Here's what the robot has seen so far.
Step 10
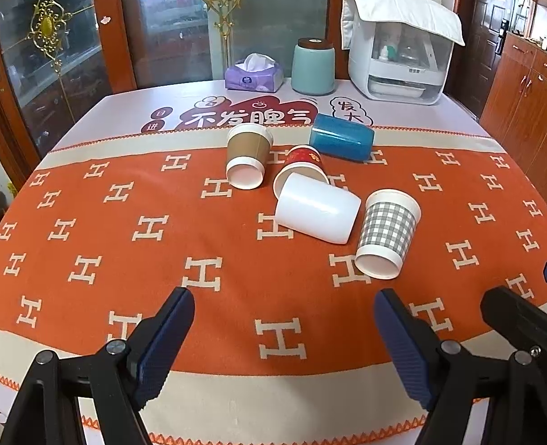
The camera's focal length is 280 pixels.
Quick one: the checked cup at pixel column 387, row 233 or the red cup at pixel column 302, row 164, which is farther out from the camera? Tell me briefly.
Probably the red cup.
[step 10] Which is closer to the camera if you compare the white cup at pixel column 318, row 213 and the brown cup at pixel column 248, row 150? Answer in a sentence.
That would be the white cup.
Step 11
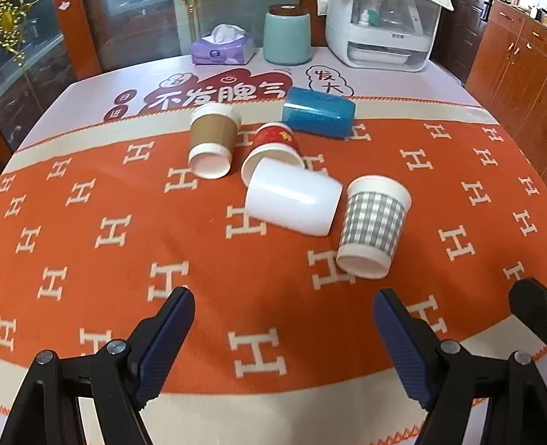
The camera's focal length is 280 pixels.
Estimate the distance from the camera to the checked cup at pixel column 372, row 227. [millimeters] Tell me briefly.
Roughly 247mm.
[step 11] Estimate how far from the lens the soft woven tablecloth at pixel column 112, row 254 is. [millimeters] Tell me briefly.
Around 294mm.
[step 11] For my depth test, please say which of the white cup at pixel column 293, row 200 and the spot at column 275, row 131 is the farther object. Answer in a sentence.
That's the spot at column 275, row 131.
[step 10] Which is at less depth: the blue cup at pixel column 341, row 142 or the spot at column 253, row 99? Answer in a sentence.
The blue cup at pixel column 341, row 142 is closer.
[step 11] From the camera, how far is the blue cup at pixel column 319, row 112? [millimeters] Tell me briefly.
Maybe 374mm.
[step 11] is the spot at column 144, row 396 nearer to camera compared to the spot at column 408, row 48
yes
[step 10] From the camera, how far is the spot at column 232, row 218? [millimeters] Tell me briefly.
Approximately 373mm.
